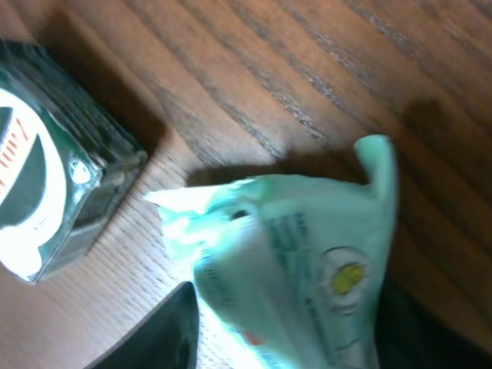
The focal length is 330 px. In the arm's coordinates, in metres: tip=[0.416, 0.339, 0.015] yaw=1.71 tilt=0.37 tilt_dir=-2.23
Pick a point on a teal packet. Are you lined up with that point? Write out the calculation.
Teal packet: at (280, 237)
Where the gripper would land: (273, 305)
Offset right in the picture ≈ 0.005 m
Offset up in the picture ≈ 0.023 m
Picture right, in the arm's axes = (cos(yaw), sin(yaw)) = (cos(1.71), sin(1.71)) = (-0.139, 0.990)
Picture up, in the arm's axes = (-sin(yaw), cos(yaw)) = (-0.990, -0.139)
Move = offset right * picture right + offset up * picture up = 0.005 * (-0.139, 0.990) + 0.023 * (-0.990, -0.139) = (-0.023, 0.002) m
Target = tip + move = (0.416, 0.339) + (-0.023, 0.002) = (0.393, 0.341) m
Length of the move = sqrt((-0.023)^2 + 0.002^2) = 0.023 m
Lined up (within 0.02 m)? 0.023 >= 0.02, so no
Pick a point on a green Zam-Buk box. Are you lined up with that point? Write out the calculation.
Green Zam-Buk box: at (47, 160)
Where the gripper would land: (273, 305)
Offset right in the picture ≈ -0.072 m
Offset up in the picture ≈ 0.039 m
Picture right, in the arm's axes = (cos(yaw), sin(yaw)) = (cos(1.71), sin(1.71)) = (-0.139, 0.990)
Picture up, in the arm's axes = (-sin(yaw), cos(yaw)) = (-0.990, -0.139)
Move = offset right * picture right + offset up * picture up = -0.072 * (-0.139, 0.990) + 0.039 * (-0.990, -0.139) = (-0.029, -0.077) m
Target = tip + move = (0.416, 0.339) + (-0.029, -0.077) = (0.387, 0.262) m
Length of the move = sqrt((-0.029)^2 + (-0.077)^2) = 0.082 m
Lined up (within 0.02 m)? 0.082 >= 0.02, so no
